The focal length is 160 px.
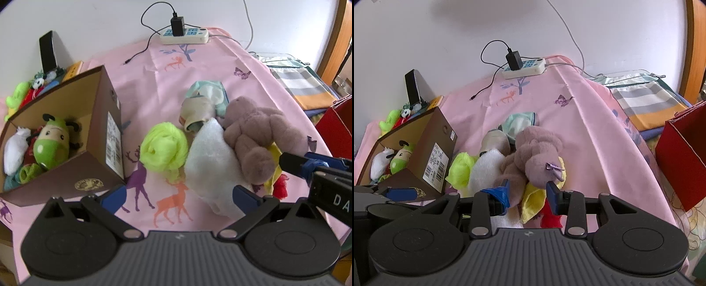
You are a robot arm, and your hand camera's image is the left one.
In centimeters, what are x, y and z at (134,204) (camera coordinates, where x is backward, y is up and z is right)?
(-23.3, -8.9, -7.2)

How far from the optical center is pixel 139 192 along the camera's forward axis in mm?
241

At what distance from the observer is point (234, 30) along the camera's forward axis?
0.578 metres

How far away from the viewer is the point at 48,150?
0.226 m

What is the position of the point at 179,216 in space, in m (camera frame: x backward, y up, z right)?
(-0.219, -0.101, -0.003)

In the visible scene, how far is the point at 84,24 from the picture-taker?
39.2 cm

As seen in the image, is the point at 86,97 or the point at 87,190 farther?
the point at 86,97

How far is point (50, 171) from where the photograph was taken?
0.148 metres

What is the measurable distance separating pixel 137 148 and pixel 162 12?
1.736 feet

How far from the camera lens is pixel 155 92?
1.152 feet

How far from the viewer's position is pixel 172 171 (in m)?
0.255

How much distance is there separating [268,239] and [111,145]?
0.230 meters

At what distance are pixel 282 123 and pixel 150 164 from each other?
0.588 ft

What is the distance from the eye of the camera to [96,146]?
0.176m

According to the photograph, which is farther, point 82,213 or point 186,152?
point 186,152

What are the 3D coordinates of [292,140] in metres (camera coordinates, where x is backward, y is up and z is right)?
(-0.148, 0.006, 0.121)

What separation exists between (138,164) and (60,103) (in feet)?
0.783

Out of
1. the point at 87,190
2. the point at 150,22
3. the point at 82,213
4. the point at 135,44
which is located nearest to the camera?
the point at 82,213

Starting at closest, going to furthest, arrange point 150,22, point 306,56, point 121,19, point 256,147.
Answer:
point 256,147 → point 121,19 → point 150,22 → point 306,56

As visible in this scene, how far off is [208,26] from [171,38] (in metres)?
0.210

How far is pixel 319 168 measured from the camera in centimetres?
8.4

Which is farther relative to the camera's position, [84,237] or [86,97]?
[86,97]

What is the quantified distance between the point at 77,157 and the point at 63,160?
15.7cm
